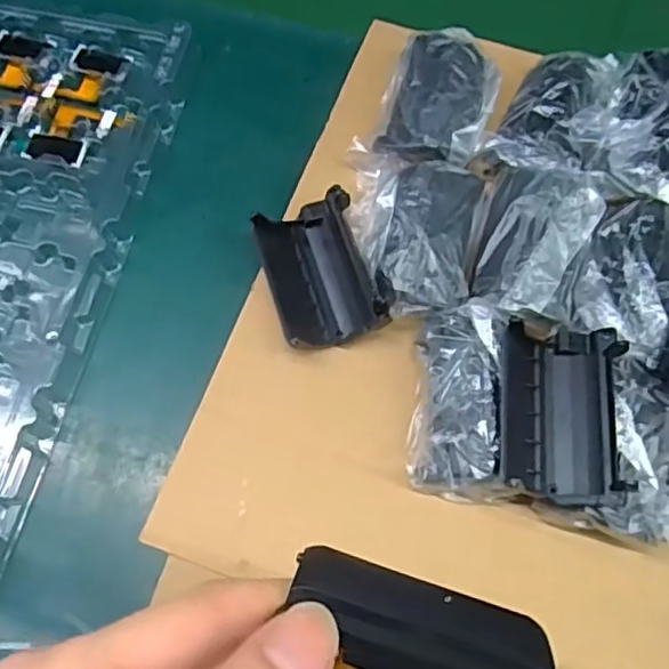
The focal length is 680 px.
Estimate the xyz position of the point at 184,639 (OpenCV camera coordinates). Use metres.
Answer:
(-0.034, 0.070, 0.155)

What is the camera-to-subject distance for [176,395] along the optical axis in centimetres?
31.2

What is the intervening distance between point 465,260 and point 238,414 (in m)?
0.123

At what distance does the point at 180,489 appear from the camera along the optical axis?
0.935ft

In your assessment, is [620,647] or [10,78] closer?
[620,647]

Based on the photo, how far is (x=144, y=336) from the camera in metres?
0.323

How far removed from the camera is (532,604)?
0.270 metres

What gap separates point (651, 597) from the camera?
272mm

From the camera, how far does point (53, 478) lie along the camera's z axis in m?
0.295

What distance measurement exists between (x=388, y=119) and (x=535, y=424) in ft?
0.538

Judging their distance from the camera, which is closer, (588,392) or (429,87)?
(588,392)

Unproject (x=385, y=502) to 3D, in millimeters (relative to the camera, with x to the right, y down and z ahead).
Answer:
(21, 71, 284)

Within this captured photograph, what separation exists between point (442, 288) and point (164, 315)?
5.25 inches

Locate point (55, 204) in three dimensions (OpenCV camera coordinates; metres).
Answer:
(-0.140, -0.065, 0.340)

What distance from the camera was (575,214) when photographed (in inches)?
12.01

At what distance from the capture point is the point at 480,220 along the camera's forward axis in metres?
0.315

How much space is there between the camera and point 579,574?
27.6 cm

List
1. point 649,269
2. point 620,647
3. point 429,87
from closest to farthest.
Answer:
point 620,647
point 649,269
point 429,87

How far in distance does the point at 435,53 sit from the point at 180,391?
0.210 metres

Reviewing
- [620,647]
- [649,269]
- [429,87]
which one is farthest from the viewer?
[429,87]

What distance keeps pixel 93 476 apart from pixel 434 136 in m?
0.220

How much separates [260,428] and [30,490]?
102mm

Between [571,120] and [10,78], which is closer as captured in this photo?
[571,120]
